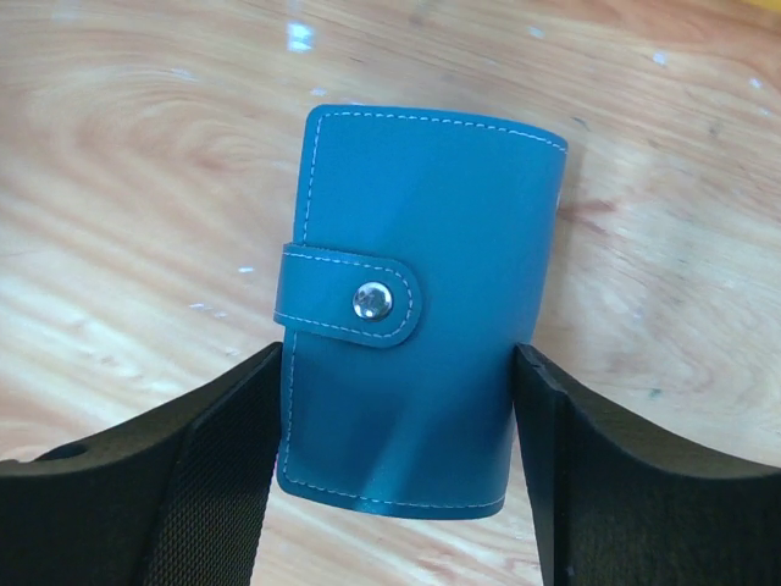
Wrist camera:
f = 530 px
Prompt: Work out how far the card holder @ (415, 253) is from the camera's viewpoint. Tell me briefly.
Response: From the viewpoint of this photo, the card holder @ (415, 253) is 12.9 cm away.

Prompt: How much does the card holder @ (415, 253) measure along its longest side? Tell me briefly.
Response: At its longest, the card holder @ (415, 253) measures roughly 10.0 cm.

Prompt: Planning a pinch grasp: is the card holder @ (415, 253) narrower than the 2.8 cm finger gap? Write 1 for yes and 0 for no.
Response: 0

Prompt: Give me the range from the camera to the round snap @ (372, 299). Tell me briefly.
Response: The range from the camera to the round snap @ (372, 299) is 12.6 cm.

